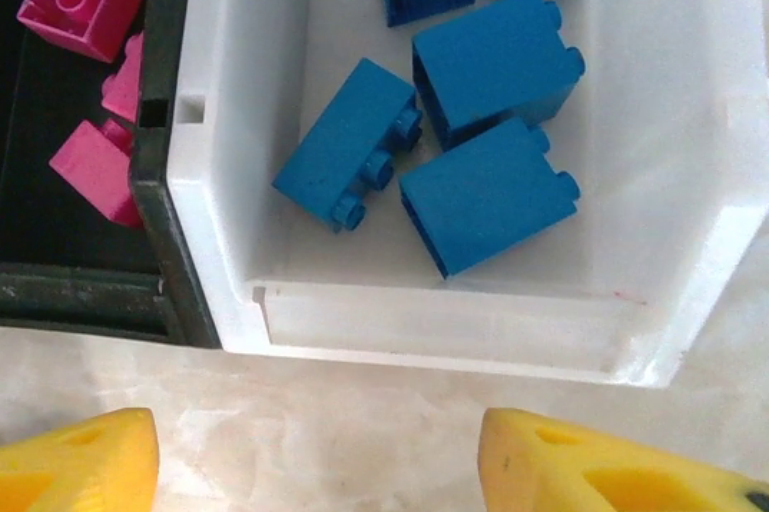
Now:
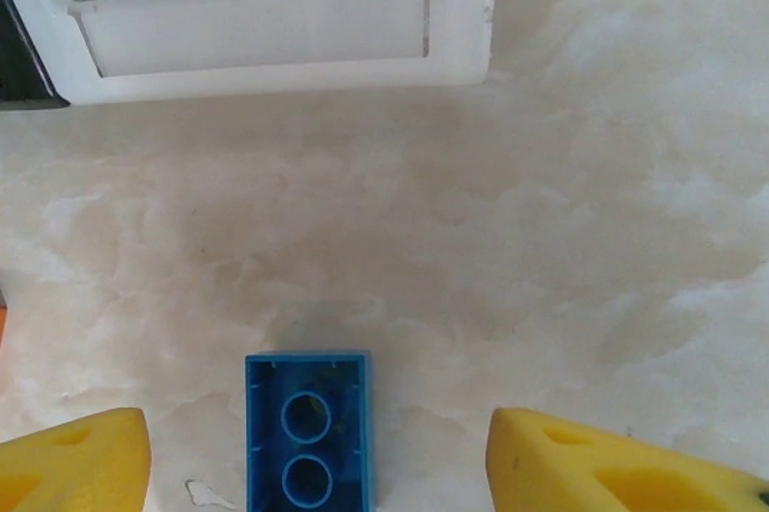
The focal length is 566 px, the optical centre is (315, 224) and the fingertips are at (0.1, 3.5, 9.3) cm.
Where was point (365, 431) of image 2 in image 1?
out of view
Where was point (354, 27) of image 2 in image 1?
[538, 342]
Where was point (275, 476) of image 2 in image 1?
out of view
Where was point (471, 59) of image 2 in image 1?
[653, 380]
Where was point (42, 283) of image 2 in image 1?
[175, 494]
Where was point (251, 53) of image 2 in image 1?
[426, 345]
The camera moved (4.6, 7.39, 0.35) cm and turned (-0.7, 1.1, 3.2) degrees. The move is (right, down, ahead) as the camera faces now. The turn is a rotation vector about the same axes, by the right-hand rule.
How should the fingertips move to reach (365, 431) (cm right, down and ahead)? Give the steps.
In image 1: out of view, so can't triangulate
Estimated depth ≈ 14.1 cm
Right of the camera = (x − centre x) × depth / focal length = (365 − 315) × 14.1 / 566 = 1.2 cm
Down from the camera = (y − centre y) × depth / focal length = (431 − 224) × 14.1 / 566 = 5.2 cm
From the fingertips = (right, down, depth) − fingertips = (1.2, 5.2, 14.1) − (0.1, 3.5, 9.3) = (1.1, 1.7, 4.8) cm
If I closed now, would that point be between the fingertips? no
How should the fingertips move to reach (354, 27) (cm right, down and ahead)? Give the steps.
In image 1: (538, 342)
Lens distortion: small
With the camera's turn undone = (538, 342) rotated by (0.7, -1.1, -3.2) degrees = (531, 322)
Parallax in y = 322 − 27 = 295 px
Pixels from centre = 322 − 224 = 98 px
Depth = (focal length × move down − pixels from centre × move ahead) / parallax = (566 × 7.39 − 98 × 0.35) / 295 = (4182.74 − 34.3) / 295 = 4148.44 / 295 = 14.1 cm
Right of the camera = (x − centre x) × depth / focal length = (354 − 315) × 14.1 / 566 = 1.0 cm
Down from the camera = (y − centre y) × depth / focal length = (27 − 224) × 14.1 / 566 = -4.9 cm
From the fingertips = (right, down, depth) − fingertips = (1.0, -4.9, 14.1) − (0.1, 3.5, 9.3) = (0.9, -8.4, 4.8) cm
If I closed now, would that point be between the fingertips? no
